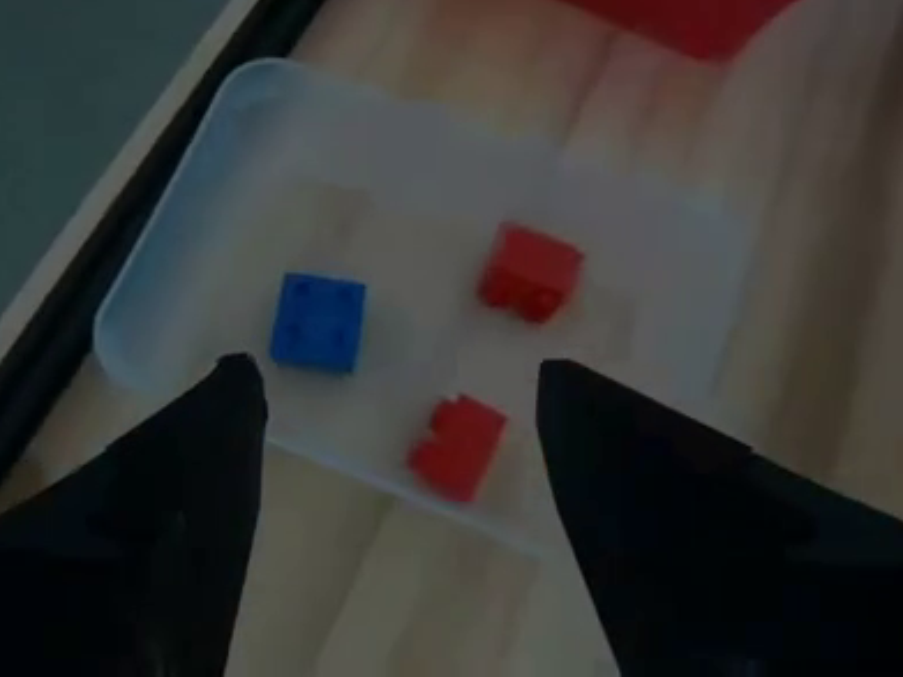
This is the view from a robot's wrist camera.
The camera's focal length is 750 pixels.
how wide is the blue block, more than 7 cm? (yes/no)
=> No
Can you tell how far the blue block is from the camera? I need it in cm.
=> 27.7 cm
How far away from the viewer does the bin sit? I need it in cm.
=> 26.8 cm
